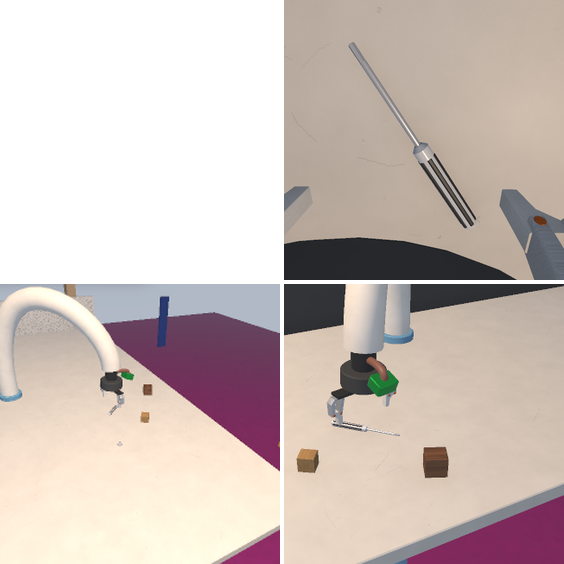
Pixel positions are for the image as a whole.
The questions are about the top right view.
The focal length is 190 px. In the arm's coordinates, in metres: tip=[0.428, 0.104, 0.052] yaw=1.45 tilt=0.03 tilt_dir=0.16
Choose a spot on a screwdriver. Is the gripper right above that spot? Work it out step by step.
Screwdriver: pixel (424, 155)
Going straight down, the gripper lands at: (409, 169)
Error right in the picture ~ 0.010 m
Error up in the picture ~ 0.016 m
Picture right, in the arm's axes = (cos(yaw), sin(yaw)) = (cos(1.45), sin(1.45)) = (0.121, 0.993)
Picture up, in the arm's axes = (-sin(yaw), cos(yaw)) = (-0.993, 0.121)
Move = error right * picture right + error up * picture up = 0.010 * (0.121, 0.993) + 0.016 * (-0.993, 0.121) = (-0.015, 0.012) m
New position = tip + move = (0.428, 0.104) + (-0.015, 0.012) = (0.413, 0.116) m
Distance to move = sqrt((-0.015)**2 + 0.012**2) = 0.019 m
Lined up (within 0.02 m)? 0.019 < 0.02, so yes
